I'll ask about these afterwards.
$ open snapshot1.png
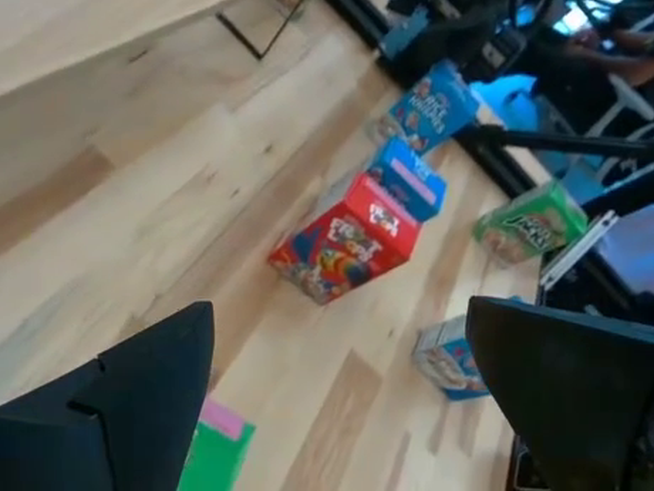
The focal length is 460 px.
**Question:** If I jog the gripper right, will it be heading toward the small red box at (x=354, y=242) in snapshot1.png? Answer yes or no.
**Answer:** Yes.

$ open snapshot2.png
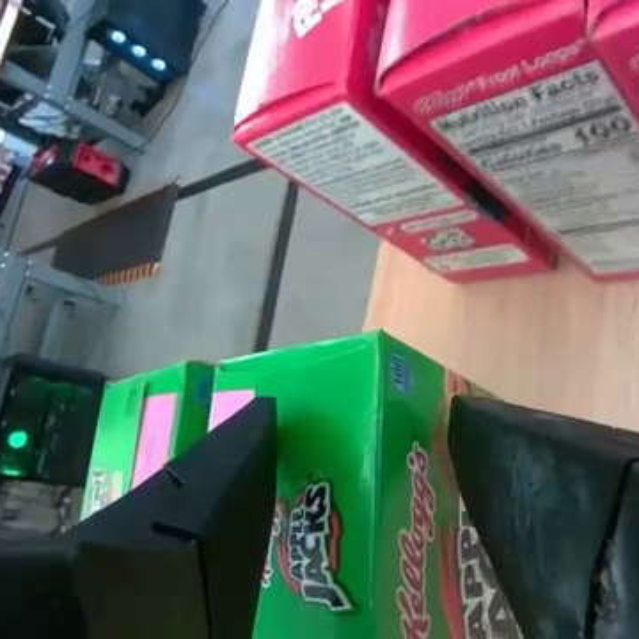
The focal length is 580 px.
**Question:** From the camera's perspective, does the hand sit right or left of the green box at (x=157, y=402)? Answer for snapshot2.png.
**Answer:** Right.

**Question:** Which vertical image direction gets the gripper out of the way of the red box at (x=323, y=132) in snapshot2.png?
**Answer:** Down.

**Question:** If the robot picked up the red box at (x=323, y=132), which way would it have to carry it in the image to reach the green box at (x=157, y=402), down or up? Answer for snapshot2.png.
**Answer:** Down.

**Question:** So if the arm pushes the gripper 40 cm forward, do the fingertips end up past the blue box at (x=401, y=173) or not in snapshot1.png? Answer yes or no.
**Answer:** Yes.

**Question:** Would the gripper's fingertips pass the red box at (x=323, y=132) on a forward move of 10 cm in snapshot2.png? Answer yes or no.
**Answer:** Yes.

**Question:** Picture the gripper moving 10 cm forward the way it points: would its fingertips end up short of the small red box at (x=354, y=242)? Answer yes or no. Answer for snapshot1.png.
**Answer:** Yes.

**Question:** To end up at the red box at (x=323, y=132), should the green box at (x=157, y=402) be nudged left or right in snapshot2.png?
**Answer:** Right.

